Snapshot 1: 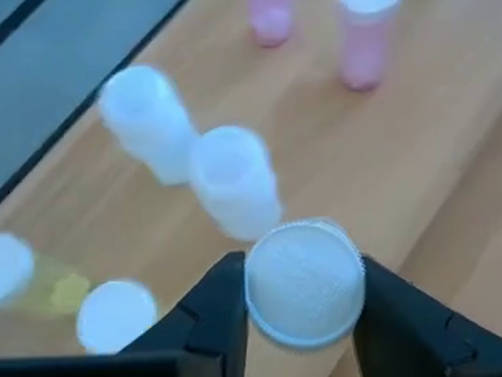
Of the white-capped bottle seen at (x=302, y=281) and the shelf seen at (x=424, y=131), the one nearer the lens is the white-capped bottle.
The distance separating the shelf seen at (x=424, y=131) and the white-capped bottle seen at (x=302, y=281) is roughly 16 centimeters.
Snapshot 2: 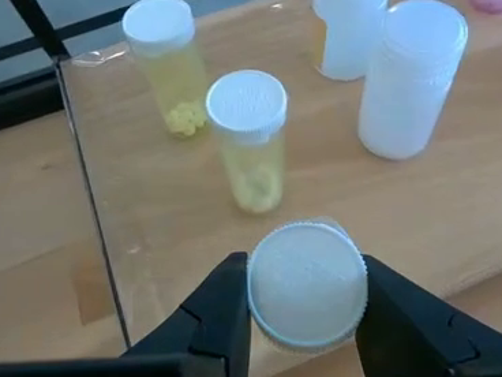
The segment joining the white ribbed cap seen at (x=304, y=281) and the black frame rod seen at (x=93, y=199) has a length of 14 centimeters.
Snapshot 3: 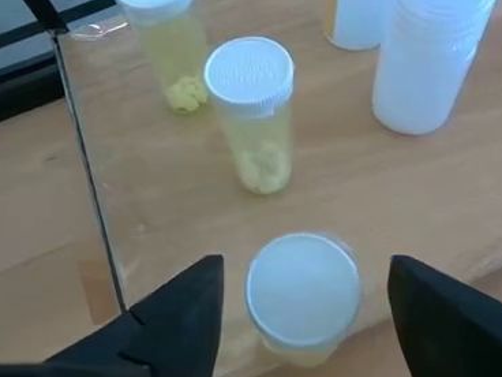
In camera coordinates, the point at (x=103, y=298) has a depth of 22 centimeters.
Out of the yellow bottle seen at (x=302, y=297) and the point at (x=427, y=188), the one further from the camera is the point at (x=427, y=188).
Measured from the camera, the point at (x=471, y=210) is 17 centimeters away.
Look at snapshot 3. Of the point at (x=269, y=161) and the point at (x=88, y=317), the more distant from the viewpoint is the point at (x=88, y=317).
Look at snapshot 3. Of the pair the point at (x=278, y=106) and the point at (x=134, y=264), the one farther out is the point at (x=134, y=264).
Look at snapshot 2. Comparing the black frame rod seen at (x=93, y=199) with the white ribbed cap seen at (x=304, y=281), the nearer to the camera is the white ribbed cap.
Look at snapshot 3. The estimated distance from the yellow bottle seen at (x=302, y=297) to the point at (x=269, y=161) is 7 centimeters.
